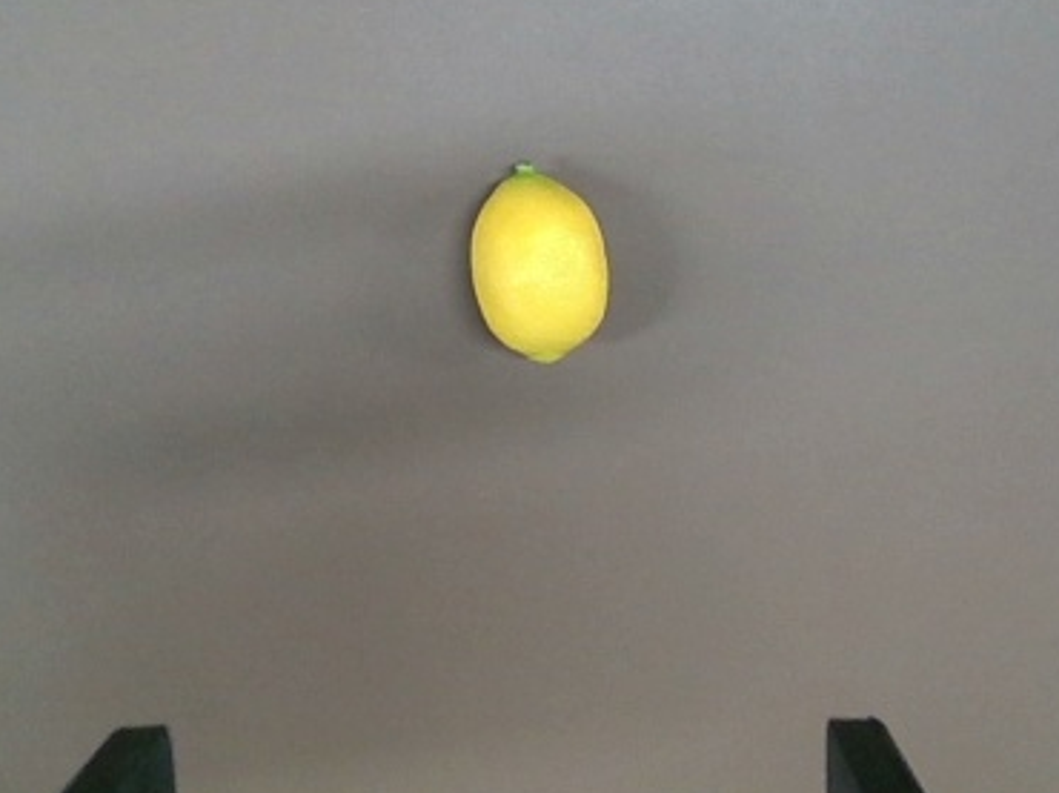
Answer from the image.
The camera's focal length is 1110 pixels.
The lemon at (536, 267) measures 7.8 cm across.
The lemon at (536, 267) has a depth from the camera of 49.6 cm.
